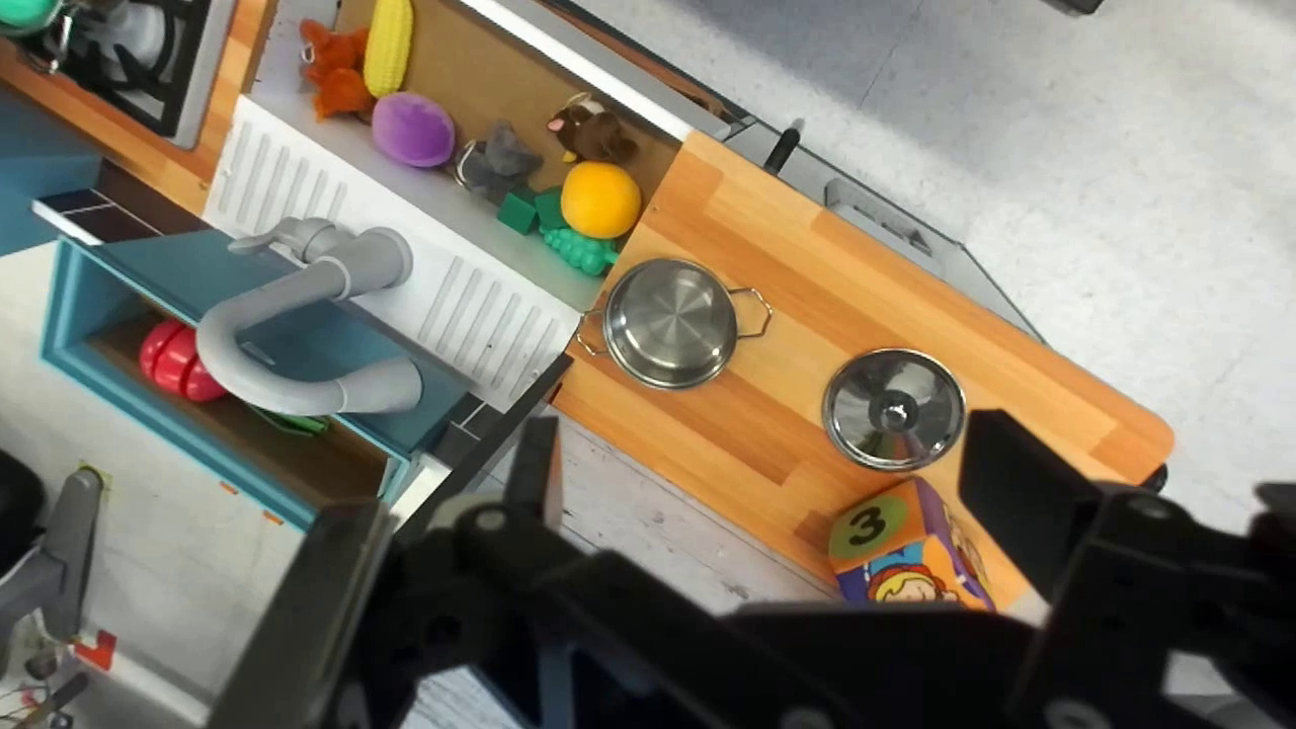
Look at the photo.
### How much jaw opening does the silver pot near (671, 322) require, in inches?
4.1 in

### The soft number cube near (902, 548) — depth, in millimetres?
496 mm

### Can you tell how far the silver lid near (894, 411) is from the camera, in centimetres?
54.3 cm

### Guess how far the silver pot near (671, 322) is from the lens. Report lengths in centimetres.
56.3 cm

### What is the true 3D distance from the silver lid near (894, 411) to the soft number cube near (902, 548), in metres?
0.101 m

